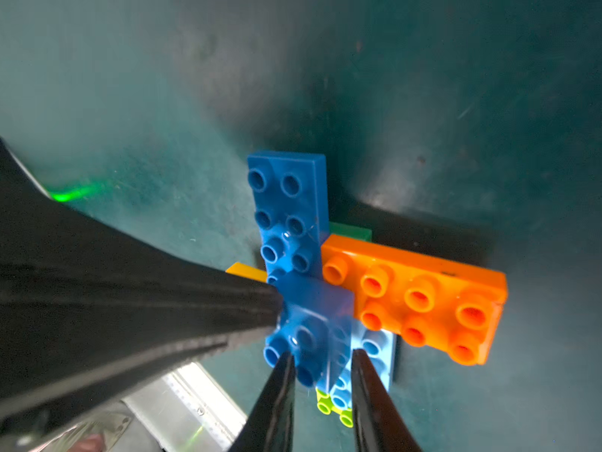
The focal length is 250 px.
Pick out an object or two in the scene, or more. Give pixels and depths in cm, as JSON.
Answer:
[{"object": "small square blue brick", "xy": [313, 317], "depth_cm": 9.0}]

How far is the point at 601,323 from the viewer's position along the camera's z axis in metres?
0.084

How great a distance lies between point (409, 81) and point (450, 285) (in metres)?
0.067

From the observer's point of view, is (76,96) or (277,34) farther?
(76,96)

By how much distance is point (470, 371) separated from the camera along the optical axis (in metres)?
0.117

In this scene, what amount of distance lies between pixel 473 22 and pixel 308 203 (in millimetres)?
74

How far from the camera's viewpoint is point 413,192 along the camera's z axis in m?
0.100

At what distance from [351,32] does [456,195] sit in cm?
6.8

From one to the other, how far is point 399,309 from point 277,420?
0.053 meters

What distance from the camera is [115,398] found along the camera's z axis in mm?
64

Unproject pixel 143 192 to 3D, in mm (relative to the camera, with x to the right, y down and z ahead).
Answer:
(-125, -25, 208)

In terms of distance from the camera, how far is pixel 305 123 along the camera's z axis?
0.113 meters

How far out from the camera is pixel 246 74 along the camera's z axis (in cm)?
11.9

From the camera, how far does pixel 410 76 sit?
8.6 centimetres

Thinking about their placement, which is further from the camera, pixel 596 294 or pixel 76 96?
pixel 76 96

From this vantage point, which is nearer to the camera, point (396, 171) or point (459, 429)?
point (396, 171)

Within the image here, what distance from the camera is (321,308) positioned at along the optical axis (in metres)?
0.091

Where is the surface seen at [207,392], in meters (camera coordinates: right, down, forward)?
(-0.113, 0.189, 0.317)
